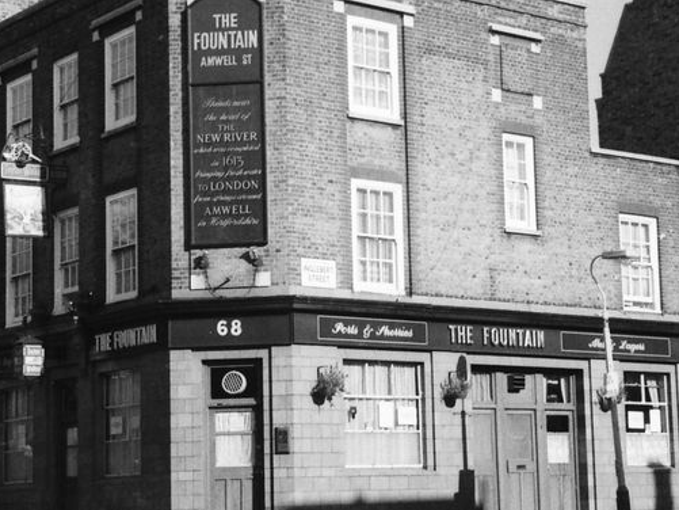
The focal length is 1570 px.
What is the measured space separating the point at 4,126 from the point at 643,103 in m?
19.8

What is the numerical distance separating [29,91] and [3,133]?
1.19 meters

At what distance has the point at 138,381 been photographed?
2854cm

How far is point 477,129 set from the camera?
3074 centimetres

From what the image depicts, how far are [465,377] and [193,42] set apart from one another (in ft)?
26.1

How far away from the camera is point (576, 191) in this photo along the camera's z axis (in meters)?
32.3

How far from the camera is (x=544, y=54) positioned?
32.3 m

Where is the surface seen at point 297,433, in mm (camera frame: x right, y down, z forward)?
(-721, 3066, 27104)

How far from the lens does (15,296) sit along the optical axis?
108 ft

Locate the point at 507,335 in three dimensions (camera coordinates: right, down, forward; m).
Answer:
(3.26, 1.56, 30.35)

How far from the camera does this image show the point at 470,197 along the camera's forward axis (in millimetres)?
30417

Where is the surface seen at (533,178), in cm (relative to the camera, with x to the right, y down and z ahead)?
(392, -155, 3166)

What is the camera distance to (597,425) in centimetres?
3152

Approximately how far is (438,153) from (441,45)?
217 cm

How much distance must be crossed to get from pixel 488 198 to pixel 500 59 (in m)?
2.95

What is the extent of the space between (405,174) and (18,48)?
9446mm

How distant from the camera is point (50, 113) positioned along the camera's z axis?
32.1 meters

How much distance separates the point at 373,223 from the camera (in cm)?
2902
